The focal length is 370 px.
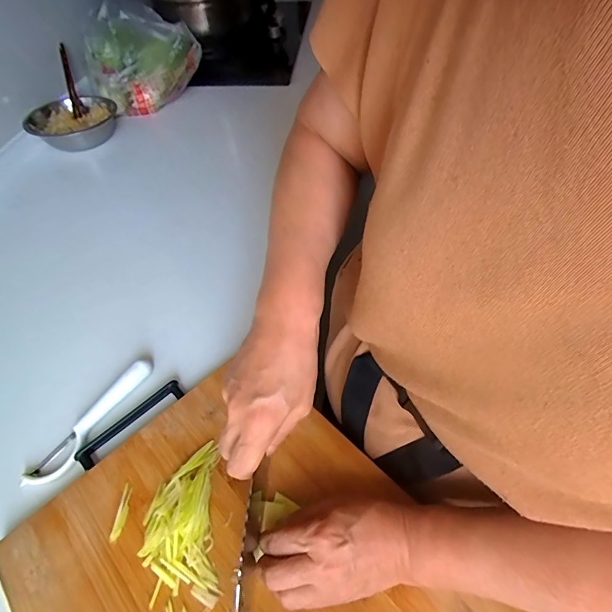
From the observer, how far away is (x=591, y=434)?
16.1 centimetres

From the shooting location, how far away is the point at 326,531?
0.904 ft

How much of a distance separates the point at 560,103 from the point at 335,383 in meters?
0.314

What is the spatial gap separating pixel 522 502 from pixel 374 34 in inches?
11.49

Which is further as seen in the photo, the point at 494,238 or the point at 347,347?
the point at 347,347

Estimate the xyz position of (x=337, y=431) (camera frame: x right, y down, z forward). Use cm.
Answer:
(3.2, 12.8, 37.5)

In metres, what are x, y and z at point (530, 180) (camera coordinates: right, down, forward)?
(0.090, -0.050, 0.146)

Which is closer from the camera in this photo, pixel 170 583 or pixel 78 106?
pixel 170 583

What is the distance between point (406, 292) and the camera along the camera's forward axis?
0.728 ft

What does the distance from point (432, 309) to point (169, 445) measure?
307 mm

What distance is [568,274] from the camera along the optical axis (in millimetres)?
148

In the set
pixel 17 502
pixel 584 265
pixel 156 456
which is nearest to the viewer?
pixel 584 265

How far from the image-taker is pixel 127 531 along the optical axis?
1.097 ft

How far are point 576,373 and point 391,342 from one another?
4.51 inches

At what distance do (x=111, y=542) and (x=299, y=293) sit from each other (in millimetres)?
276

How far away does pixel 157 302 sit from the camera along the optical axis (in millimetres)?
1117

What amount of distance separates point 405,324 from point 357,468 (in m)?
0.188

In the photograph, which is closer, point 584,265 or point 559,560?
point 584,265

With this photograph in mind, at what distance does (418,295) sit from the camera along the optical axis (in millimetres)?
215

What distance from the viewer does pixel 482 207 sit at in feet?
0.549

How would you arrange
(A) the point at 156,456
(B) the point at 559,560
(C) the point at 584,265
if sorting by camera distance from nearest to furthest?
(C) the point at 584,265, (B) the point at 559,560, (A) the point at 156,456

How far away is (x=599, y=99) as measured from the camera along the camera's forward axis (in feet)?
0.386

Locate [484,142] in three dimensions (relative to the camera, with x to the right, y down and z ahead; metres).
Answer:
(0.077, -0.070, 0.157)
